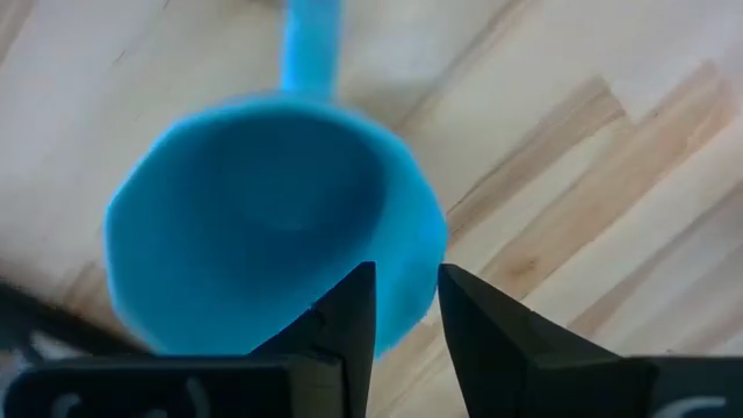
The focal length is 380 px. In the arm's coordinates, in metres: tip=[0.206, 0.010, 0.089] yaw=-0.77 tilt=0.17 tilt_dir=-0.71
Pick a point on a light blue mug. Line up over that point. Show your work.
Light blue mug: pixel (273, 221)
Where the gripper would land: (363, 188)
Offset right in the picture ≈ -0.045 m
Offset up in the picture ≈ -0.004 m
Picture right, in the arm's axes = (cos(yaw), sin(yaw)) = (cos(-0.77), sin(-0.77)) = (0.718, -0.696)
Picture up, in the arm's axes = (-sin(yaw), cos(yaw)) = (0.696, 0.718)
Move = offset right × picture right + offset up × picture up = -0.045 × (0.718, -0.696) + (-0.004) × (0.696, 0.718) = (-0.035, 0.028) m
New position = tip + move = (0.206, 0.010) + (-0.035, 0.028) = (0.171, 0.038) m
Length of the move = √((-0.035)² + 0.028²) = 0.045 m
Lined up to begin with (within 0.02 m)? 0.045 ≥ 0.02, so no
